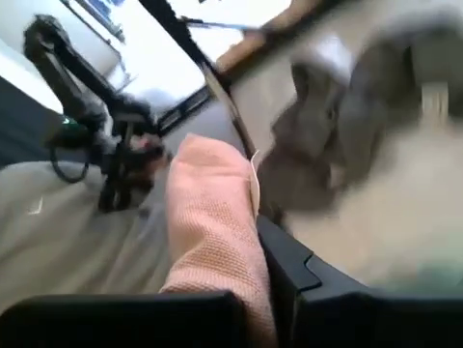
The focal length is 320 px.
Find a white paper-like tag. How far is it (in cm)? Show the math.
Location: (435, 95)
Edges: (434, 83), (434, 127)
Apparent span = 127 - 83 = 44 px
Physical span ≈ 6.9 cm
Depth = focal length * physical span / apparent span = 320 * 6.9 / 44 = 50.2 cm
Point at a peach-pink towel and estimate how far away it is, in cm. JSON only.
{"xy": [217, 251], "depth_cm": 7.5}
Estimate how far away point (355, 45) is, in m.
0.652
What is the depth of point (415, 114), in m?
0.519
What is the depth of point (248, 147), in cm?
71.9
